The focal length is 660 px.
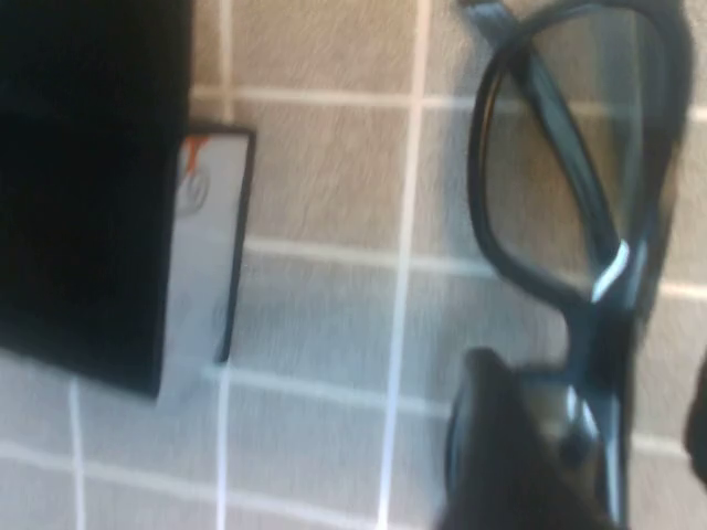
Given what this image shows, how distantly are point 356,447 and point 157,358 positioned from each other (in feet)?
0.203

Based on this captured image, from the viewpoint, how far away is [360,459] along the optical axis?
0.184 meters

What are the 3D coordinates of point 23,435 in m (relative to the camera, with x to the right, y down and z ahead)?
(-0.100, 0.051, 0.210)

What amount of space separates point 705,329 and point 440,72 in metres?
0.085

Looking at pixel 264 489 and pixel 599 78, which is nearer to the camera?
pixel 599 78

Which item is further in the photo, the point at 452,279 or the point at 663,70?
the point at 452,279

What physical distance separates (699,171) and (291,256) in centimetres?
9.9

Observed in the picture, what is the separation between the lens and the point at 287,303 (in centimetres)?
18.0

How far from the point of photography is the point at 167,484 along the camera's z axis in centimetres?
20.1

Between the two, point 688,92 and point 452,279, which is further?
point 452,279

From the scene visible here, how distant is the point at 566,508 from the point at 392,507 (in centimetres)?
12.3

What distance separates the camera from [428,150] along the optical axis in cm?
16.2

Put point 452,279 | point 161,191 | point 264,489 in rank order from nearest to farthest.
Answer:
point 161,191, point 452,279, point 264,489

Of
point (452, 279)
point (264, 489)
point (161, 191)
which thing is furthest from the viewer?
point (264, 489)

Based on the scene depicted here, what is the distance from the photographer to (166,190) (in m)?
0.143

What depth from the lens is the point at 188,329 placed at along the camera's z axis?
0.536ft

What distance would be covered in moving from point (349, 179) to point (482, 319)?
49 millimetres

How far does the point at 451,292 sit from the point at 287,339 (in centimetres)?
4.7

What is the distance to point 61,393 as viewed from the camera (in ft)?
0.667

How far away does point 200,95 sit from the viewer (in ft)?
0.572

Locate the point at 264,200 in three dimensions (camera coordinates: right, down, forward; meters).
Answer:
(-0.021, -0.019, 0.176)

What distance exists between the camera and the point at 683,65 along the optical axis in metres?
0.143

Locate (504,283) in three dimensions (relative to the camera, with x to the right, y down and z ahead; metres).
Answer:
(0.039, 0.003, 0.164)
